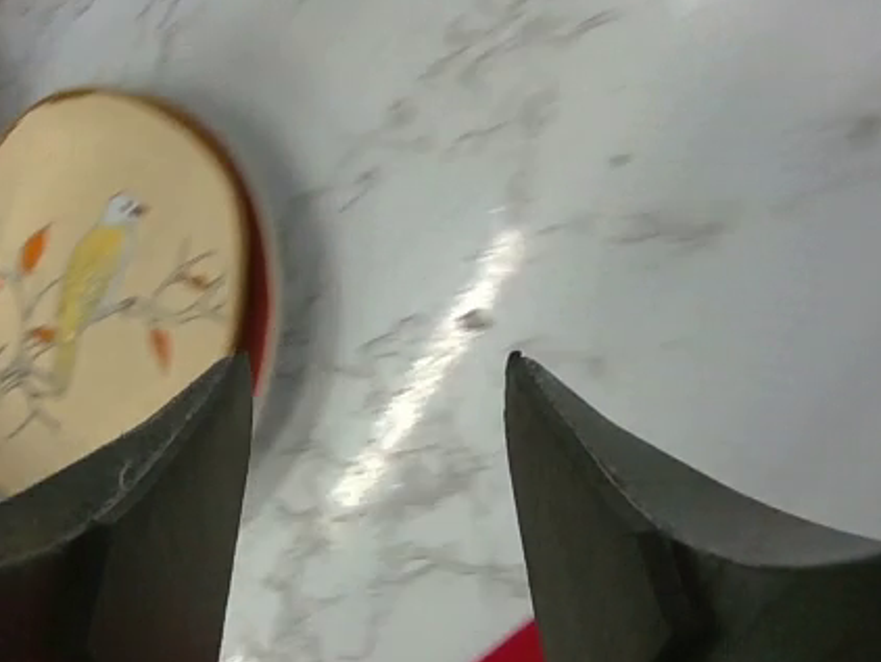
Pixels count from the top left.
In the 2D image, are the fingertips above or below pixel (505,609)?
above
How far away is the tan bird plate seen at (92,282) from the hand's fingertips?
27.8 cm
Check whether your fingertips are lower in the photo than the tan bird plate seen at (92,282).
yes
